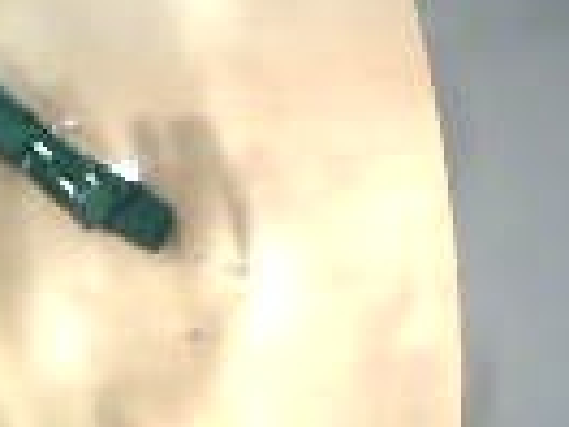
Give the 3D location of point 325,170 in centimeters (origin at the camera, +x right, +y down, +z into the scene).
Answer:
(3.4, -3.7, 27.2)

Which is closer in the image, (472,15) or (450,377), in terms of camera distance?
(450,377)

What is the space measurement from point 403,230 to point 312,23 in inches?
8.13

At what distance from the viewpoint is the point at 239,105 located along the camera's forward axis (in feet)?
0.847

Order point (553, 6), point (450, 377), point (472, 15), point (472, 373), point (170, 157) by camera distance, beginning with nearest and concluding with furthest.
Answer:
point (170, 157) → point (450, 377) → point (553, 6) → point (472, 15) → point (472, 373)

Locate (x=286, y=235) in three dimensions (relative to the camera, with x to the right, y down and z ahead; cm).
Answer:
(0.1, 1.7, 26.2)

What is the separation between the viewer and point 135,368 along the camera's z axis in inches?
9.05

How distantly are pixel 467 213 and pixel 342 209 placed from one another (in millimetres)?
693

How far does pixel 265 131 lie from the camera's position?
0.859 ft

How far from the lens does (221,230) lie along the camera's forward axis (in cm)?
25.1

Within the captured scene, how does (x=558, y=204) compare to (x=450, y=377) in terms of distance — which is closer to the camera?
(x=450, y=377)

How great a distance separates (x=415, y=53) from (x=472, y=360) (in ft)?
3.085

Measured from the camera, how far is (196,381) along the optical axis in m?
0.240

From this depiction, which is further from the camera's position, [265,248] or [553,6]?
[553,6]

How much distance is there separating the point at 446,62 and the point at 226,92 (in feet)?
2.536

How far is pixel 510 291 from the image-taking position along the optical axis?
679 millimetres

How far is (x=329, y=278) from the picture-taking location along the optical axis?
269 mm

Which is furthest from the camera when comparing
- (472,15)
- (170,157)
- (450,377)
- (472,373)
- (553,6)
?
(472,373)

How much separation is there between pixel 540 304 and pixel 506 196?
0.900 ft

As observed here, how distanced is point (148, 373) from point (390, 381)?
0.733 feet

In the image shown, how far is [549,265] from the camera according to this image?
22.21 inches

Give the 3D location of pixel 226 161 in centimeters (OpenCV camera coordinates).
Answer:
(-4.6, -4.1, 25.4)

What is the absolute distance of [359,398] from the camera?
27.1cm
